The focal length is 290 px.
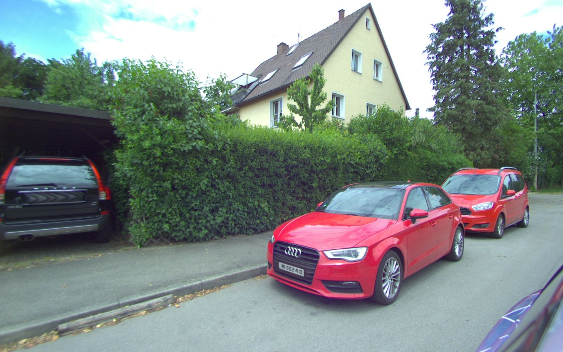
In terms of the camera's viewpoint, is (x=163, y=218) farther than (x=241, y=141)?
No

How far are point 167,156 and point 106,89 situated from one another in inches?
77.6

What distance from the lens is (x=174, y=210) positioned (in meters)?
5.53

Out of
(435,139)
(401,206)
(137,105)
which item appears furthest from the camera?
(435,139)

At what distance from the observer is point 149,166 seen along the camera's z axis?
17.0ft

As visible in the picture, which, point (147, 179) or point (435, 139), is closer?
point (147, 179)

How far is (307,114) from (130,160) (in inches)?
341

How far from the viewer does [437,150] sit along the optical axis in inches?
501

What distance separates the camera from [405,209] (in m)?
4.66

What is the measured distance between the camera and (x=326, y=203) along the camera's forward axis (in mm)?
5024

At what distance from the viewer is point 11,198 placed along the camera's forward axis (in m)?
4.63

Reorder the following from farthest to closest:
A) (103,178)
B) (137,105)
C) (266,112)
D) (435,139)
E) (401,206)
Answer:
(266,112) > (435,139) > (103,178) > (137,105) > (401,206)

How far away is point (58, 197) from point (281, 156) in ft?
14.2

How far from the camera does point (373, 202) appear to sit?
5.51 m

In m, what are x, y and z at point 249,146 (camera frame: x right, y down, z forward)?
(-0.61, -0.54, 6.30)

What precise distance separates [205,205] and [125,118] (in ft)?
6.99

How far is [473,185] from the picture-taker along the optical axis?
9771mm

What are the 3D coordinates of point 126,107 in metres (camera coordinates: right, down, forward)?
(-2.65, -1.10, 5.10)

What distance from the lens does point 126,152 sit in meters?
5.09

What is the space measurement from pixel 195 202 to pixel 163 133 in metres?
1.38

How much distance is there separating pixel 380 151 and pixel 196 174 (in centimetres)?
631

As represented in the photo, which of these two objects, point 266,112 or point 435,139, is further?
point 266,112

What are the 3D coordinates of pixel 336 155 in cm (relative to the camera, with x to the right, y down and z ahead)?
(170, -47, 838)
